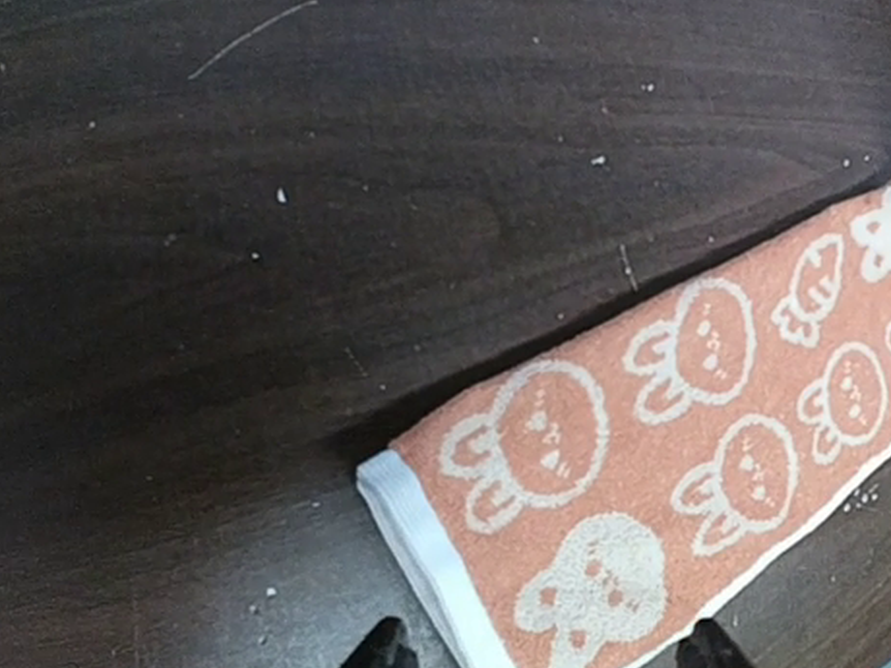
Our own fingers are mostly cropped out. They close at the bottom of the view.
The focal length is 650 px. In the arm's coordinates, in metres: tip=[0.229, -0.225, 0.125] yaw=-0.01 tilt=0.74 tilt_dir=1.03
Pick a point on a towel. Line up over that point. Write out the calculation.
Towel: at (574, 512)
Where the gripper would land: (410, 555)
Error right in the image ~ 0.061 m
Error up in the image ~ 0.010 m
Image right, in the arm's axes = (cos(yaw), sin(yaw)) = (cos(-0.01), sin(-0.01)) = (1.000, -0.010)
Image up, in the arm's axes = (-sin(yaw), cos(yaw)) = (0.010, 1.000)
Move = error right * image right + error up * image up = 0.061 * (1.000, -0.010) + 0.010 * (0.010, 1.000) = (0.061, 0.009) m
Goal = tip + move = (0.229, -0.225) + (0.061, 0.009) = (0.290, -0.216) m
Distance to move = sqrt(0.061**2 + 0.009**2) = 0.062 m
Lined up already (within 0.02 m)? 0.062 >= 0.02, so no
